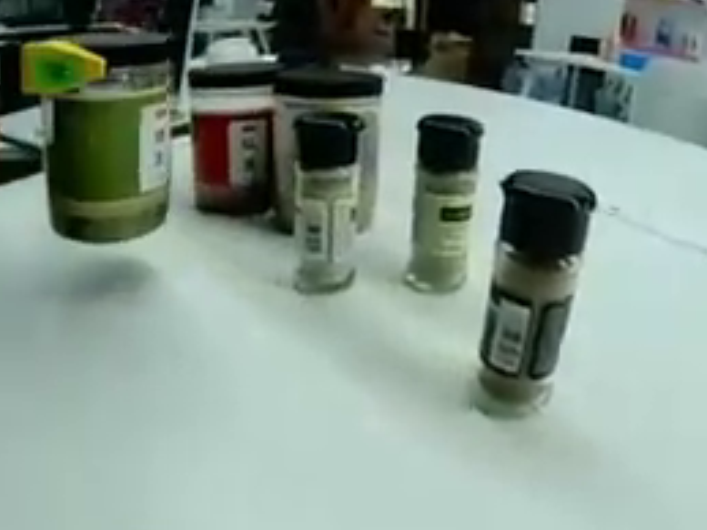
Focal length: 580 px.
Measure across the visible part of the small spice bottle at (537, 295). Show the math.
Physical size ≈ 3.5 cm
Opposite edges: (491, 289), (572, 301)
Size in pixels = √((572 - 491)² + (301 - 289)²) = 82 px
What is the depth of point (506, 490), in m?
0.224
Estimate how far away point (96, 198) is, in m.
0.305
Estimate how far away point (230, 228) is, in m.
0.453
